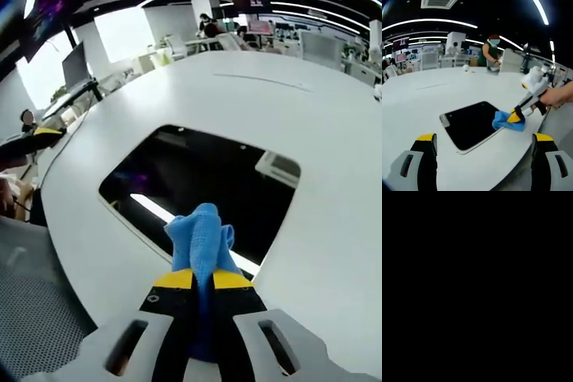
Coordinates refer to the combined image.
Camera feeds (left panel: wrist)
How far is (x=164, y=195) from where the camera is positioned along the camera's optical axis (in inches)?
7.22

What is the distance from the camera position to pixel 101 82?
1.65 metres

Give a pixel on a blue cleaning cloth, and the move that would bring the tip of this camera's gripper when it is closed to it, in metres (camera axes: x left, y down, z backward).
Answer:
[202,238], offset (0.006, -0.027, 0.019)

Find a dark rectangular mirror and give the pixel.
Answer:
(201, 187)

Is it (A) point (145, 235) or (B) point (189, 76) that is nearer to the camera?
(A) point (145, 235)

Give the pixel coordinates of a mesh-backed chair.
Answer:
[17,302]

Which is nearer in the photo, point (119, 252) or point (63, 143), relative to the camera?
point (119, 252)

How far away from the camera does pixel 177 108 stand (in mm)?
318

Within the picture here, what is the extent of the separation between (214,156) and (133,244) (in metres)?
0.14

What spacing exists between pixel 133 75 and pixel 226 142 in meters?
4.99

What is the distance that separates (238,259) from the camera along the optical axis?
126mm

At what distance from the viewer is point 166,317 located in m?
0.06

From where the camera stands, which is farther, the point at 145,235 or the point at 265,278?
the point at 145,235

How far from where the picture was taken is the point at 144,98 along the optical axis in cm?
41.3

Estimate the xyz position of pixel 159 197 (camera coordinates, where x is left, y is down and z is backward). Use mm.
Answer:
(35, 7, -183)

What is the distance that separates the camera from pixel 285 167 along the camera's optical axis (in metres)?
0.17

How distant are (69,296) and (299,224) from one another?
0.27m

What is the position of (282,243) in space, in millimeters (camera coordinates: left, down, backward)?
(-80, 46, -128)

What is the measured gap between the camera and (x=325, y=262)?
4.07 inches

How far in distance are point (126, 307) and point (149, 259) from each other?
5.5 cm
